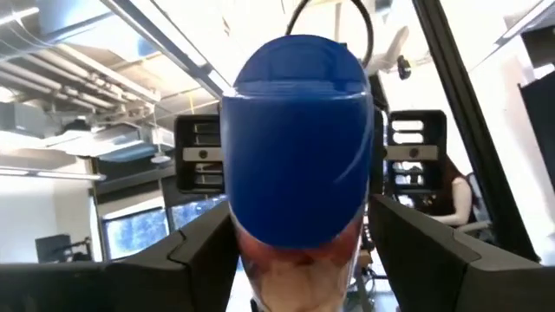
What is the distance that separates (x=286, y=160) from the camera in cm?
6.8

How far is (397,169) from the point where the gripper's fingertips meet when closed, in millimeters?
107

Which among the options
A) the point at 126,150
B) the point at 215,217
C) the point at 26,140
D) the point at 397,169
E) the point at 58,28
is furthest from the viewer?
the point at 126,150

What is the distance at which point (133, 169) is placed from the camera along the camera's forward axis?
15.068 feet

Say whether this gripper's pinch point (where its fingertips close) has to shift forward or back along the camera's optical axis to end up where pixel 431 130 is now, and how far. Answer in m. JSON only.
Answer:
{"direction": "forward", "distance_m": 0.075}

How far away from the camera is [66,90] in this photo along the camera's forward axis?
3.047 m

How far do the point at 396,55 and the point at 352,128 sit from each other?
4689 mm

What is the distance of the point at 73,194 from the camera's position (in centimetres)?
428.8

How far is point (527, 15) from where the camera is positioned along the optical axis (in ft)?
9.111

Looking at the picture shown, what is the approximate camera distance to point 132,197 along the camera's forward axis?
4.540 m

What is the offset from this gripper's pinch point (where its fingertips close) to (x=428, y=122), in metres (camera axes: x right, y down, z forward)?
(0.087, -0.043, 0.073)

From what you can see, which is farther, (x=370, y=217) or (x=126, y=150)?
(x=126, y=150)

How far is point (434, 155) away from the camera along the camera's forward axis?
183mm

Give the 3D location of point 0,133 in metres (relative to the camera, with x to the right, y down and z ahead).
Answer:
(-2.954, -0.262, 2.940)

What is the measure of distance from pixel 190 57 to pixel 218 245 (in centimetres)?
218.2

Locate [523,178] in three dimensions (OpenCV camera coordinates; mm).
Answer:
(2974, 248, 3402)

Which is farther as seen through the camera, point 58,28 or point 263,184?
point 58,28

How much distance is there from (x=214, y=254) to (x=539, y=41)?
4.384 metres

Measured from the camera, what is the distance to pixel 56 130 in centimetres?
333.6

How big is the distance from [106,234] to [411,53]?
17.846 ft

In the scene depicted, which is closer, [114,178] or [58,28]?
[58,28]

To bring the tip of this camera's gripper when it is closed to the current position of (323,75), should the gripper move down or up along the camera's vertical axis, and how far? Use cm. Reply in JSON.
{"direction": "up", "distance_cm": 4.1}

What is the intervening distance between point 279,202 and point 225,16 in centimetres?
309.2

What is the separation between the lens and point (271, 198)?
0.235 feet

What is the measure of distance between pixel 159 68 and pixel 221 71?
1432 mm

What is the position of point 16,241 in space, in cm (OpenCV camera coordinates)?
(-331.4, 104.0, 350.3)

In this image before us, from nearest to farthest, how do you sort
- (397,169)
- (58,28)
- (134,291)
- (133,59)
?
(134,291) < (397,169) < (58,28) < (133,59)
